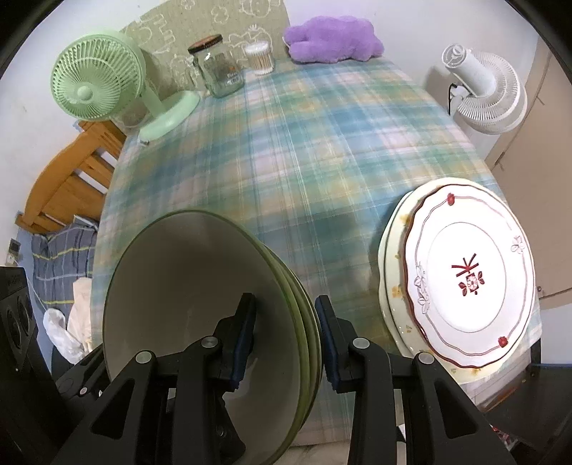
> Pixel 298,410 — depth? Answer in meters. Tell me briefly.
Pixel 298,410 is at a depth of 0.064 meters.
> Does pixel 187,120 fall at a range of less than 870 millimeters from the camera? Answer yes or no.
Yes
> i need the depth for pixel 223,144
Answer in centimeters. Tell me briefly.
Pixel 223,144 is at a depth of 32.1 centimeters.
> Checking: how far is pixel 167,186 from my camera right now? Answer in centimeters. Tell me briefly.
Pixel 167,186 appears at a camera distance of 31.7 centimeters.
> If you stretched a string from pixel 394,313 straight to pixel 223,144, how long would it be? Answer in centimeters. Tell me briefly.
The direct distance between pixel 394,313 and pixel 223,144 works out to 33.2 centimeters.
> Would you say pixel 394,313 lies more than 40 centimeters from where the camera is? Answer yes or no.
No
